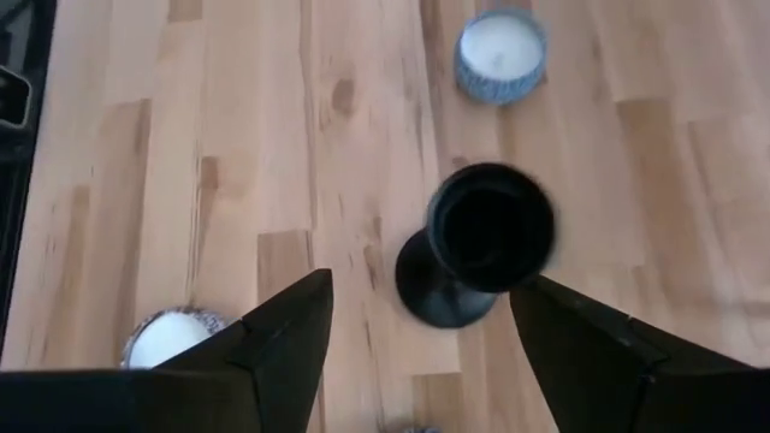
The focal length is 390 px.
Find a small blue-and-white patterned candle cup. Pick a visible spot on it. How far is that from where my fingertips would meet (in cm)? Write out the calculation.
Where the fingertips would meet: pixel (431, 284), depth ~ 10.9 cm
Small blue-and-white patterned candle cup: pixel (501, 47), depth ~ 27.0 cm
Ahead = object depth - fingertip depth = 27.0 - 10.9 = 16.1 cm
Right of the fingertips ~ 6.5 cm
Down from the fingertips ~ -13.7 cm
Total distance = sqrt(ahead**2 + right**2 + down**2) = sqrt(16.1**2 + 6.5**2 + (-13.7)**2) = 22.1 cm
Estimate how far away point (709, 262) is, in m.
0.26
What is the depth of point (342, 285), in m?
0.27
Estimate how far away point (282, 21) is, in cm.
32.5
